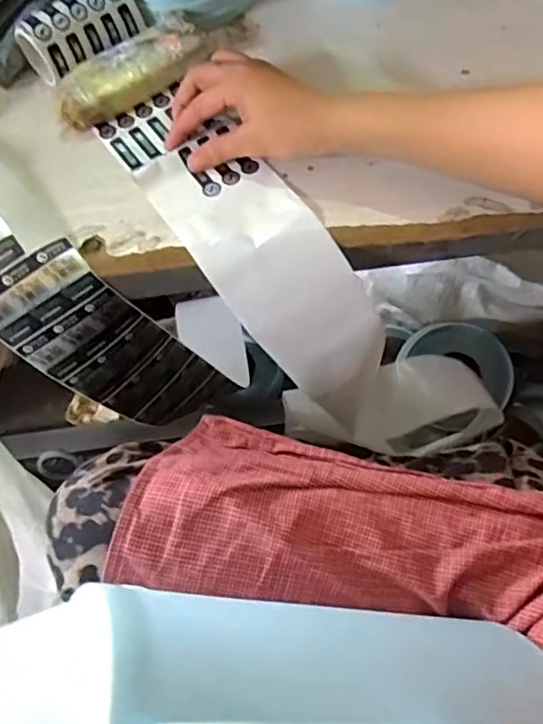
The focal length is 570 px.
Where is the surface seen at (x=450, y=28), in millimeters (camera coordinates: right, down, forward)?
(166, -309, 518)

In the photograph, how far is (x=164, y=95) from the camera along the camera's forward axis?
501 millimetres

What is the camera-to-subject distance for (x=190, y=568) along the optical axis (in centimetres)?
36.9

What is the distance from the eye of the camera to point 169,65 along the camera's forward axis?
1.592 feet

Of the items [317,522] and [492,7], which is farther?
[492,7]

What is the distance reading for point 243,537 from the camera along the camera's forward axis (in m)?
0.375

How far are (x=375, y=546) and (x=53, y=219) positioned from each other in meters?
0.352

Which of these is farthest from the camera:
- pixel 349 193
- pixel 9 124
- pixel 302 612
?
pixel 9 124

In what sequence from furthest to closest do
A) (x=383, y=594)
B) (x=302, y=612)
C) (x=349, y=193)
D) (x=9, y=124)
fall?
(x=9, y=124)
(x=349, y=193)
(x=383, y=594)
(x=302, y=612)

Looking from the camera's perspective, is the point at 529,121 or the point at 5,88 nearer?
the point at 529,121

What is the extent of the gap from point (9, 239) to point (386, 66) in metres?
0.356

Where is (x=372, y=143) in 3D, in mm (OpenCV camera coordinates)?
(74, -160, 411)

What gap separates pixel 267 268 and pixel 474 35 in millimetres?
304

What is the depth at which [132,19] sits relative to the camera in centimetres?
50.5

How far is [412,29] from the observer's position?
1.687 feet

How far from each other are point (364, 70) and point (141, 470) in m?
0.398

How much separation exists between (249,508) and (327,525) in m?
0.055

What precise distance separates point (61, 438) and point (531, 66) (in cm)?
76.2

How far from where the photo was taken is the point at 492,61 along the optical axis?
1.653 feet

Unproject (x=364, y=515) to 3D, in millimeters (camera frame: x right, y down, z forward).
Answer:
(65, 106, 395)

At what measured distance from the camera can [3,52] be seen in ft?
1.641

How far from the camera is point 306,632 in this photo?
1.030 feet

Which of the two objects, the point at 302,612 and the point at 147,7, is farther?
the point at 147,7
